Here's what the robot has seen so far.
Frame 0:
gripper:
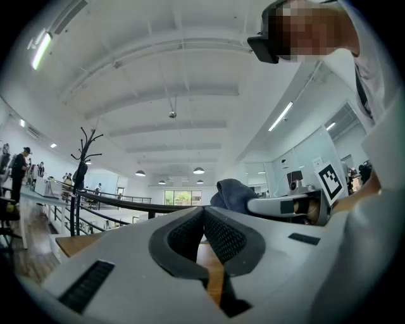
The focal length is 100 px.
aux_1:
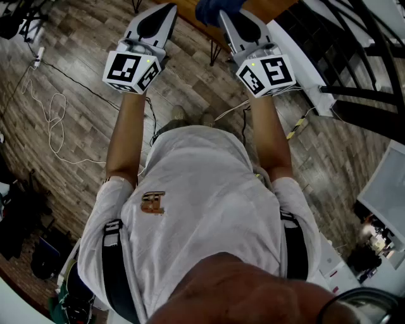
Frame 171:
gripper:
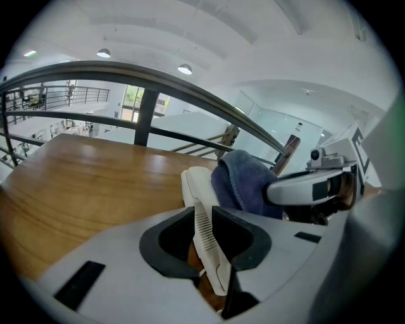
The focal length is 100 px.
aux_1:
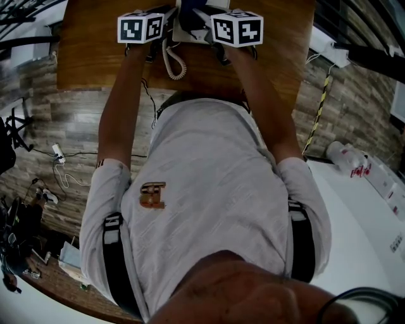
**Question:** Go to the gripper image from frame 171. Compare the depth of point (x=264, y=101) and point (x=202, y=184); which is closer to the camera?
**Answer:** point (x=202, y=184)

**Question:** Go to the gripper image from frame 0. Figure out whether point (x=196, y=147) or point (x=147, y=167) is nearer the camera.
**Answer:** point (x=196, y=147)

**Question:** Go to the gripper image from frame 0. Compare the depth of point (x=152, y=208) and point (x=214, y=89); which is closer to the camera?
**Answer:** point (x=152, y=208)

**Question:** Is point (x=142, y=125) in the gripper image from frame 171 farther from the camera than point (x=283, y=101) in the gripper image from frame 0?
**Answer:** no

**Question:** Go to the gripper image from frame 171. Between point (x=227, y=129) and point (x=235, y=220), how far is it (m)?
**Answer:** approx. 2.71m

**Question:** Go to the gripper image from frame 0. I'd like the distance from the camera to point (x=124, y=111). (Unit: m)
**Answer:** approx. 3.06m

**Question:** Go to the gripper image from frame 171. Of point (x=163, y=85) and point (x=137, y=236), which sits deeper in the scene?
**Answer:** point (x=163, y=85)

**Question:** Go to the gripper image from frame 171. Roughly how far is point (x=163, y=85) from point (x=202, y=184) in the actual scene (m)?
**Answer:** approx. 0.39m

